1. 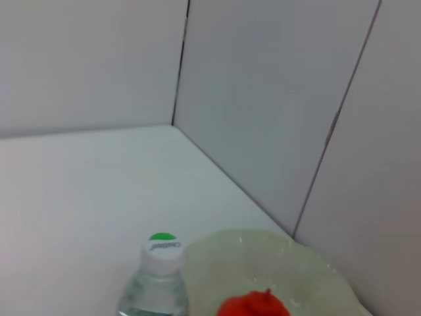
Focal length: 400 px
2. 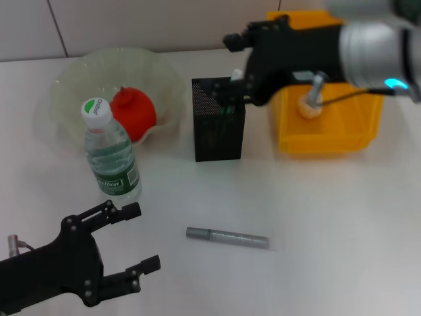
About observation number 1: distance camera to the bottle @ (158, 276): 11.7 inches
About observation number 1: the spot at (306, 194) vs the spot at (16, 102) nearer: The spot at (306, 194)
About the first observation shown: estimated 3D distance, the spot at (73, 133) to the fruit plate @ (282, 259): 18.7 inches
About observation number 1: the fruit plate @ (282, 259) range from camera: 20.5 inches
